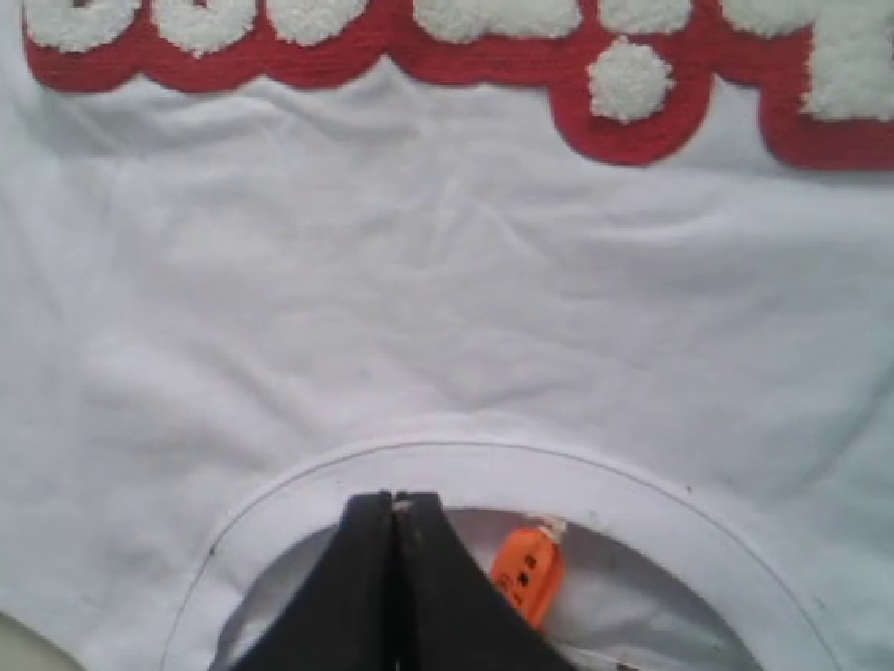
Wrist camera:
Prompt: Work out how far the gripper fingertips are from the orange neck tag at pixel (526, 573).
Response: 88 millimeters

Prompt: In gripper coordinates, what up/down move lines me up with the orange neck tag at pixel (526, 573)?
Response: down by 51 millimeters

